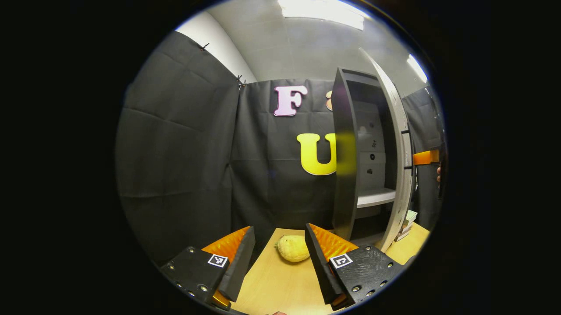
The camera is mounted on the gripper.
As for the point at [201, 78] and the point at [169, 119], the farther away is the point at [201, 78].
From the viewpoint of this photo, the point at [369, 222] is 23.6 inches away.
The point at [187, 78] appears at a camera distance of 31.6 inches.
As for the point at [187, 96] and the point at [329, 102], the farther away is the point at [329, 102].
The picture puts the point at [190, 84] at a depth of 33.7 inches.
